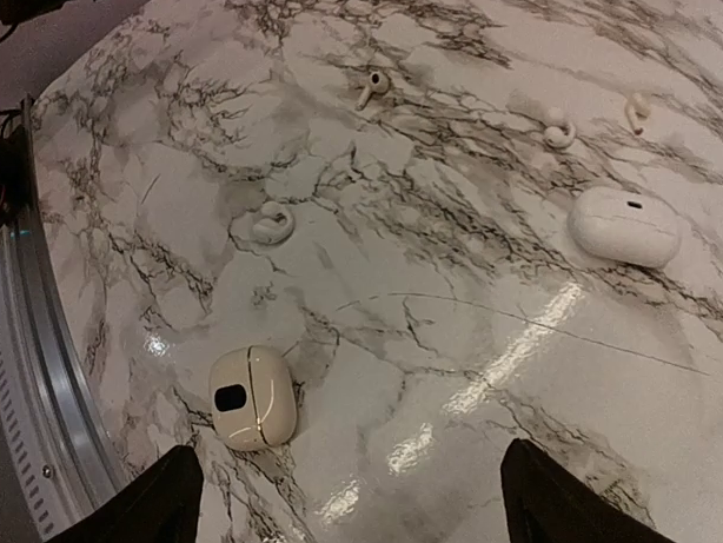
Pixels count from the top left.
Prompt: Relative to the camera, is point 628,383 nearer than point 31,86? True or false?
Response: True.

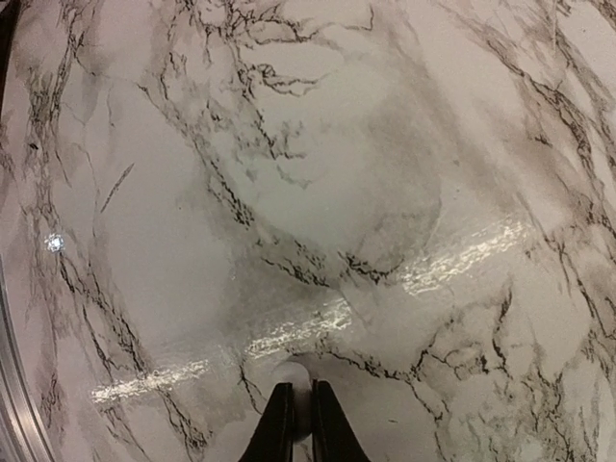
Prompt: Relative to the camera, is point 205,449 nearer than point 33,357? True or false?
Response: True.

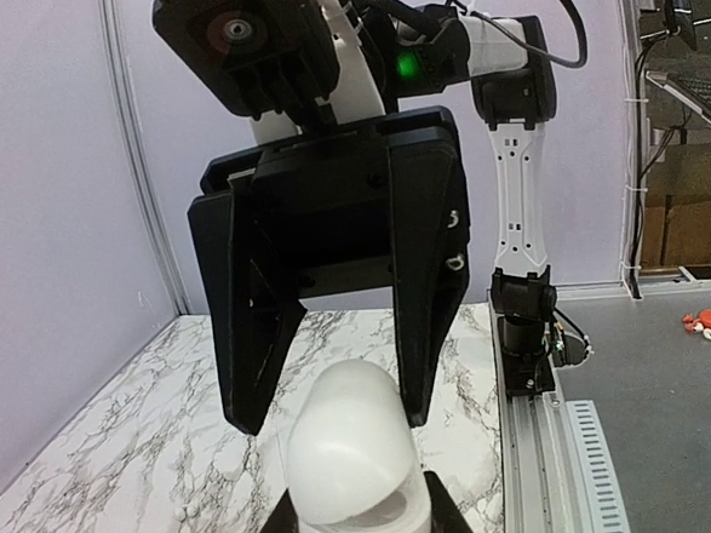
Prompt: Relative to the camera, is point 493,74 nearer than point 526,391? True or false?
Response: True.

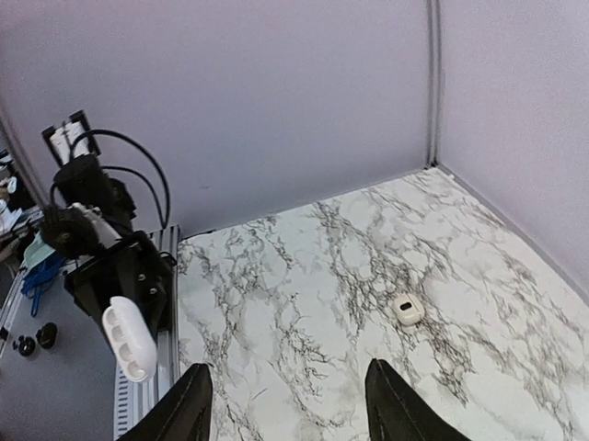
Prompt: Relative to the camera, is point 269,150 nearer than point 513,124? True or false?
Response: False.

